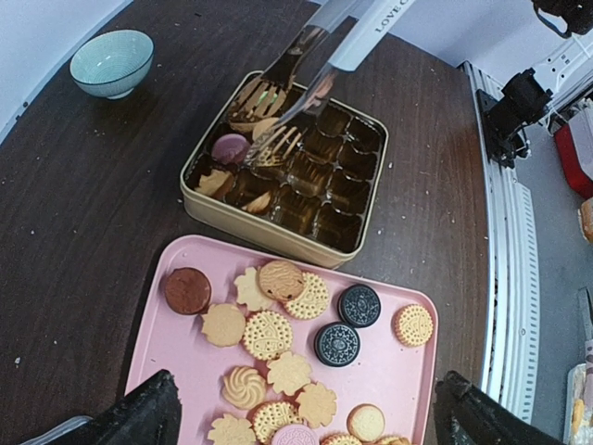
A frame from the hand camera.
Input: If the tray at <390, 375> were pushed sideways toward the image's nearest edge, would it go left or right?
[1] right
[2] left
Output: [1]
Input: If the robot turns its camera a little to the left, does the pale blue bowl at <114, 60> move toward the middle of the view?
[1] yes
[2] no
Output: [1]
